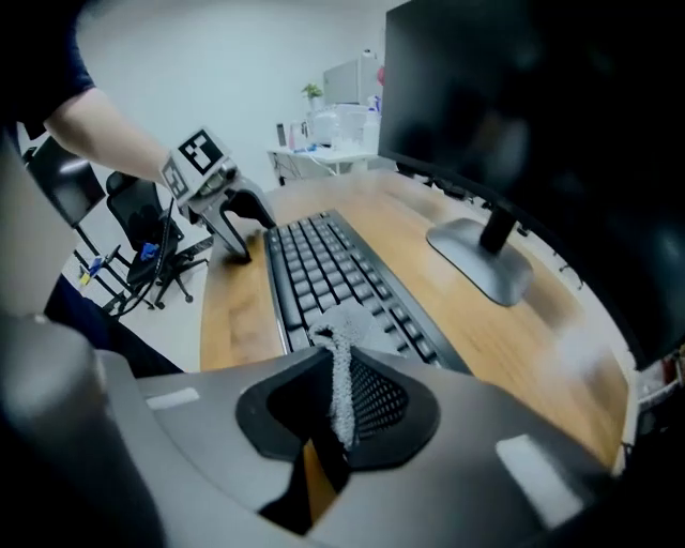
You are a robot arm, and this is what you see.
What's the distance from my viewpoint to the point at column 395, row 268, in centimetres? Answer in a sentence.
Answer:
The distance from the camera to the point at column 395, row 268 is 22.3 cm.
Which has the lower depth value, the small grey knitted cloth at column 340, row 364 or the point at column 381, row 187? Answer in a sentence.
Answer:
In this photo, of the small grey knitted cloth at column 340, row 364 and the point at column 381, row 187, the one closer to the camera is the small grey knitted cloth at column 340, row 364.
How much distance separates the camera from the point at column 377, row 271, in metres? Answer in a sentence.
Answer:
From the viewpoint of this photo, the point at column 377, row 271 is 0.193 m away.
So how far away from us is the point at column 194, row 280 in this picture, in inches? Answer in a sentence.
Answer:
In this image, the depth of the point at column 194, row 280 is roughly 47.3 in.
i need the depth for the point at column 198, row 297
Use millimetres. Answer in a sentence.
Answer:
The camera sees the point at column 198, row 297 at a depth of 1085 mm.
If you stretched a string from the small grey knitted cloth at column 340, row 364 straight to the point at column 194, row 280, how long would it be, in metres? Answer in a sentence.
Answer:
The distance of the small grey knitted cloth at column 340, row 364 from the point at column 194, row 280 is about 1.792 m.
